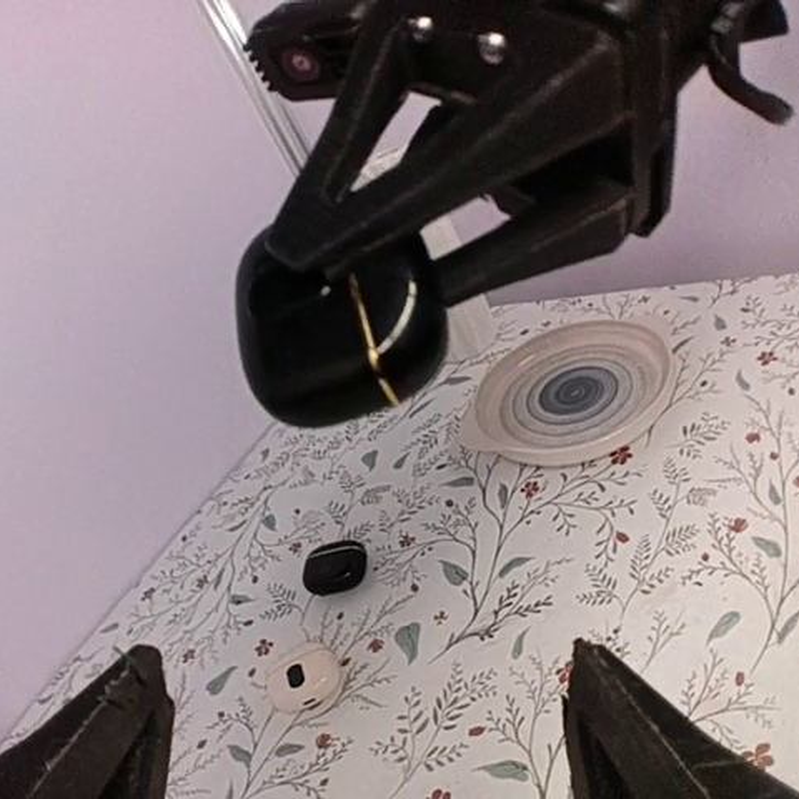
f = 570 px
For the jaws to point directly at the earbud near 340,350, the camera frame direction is up.
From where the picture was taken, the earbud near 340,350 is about four inches away.
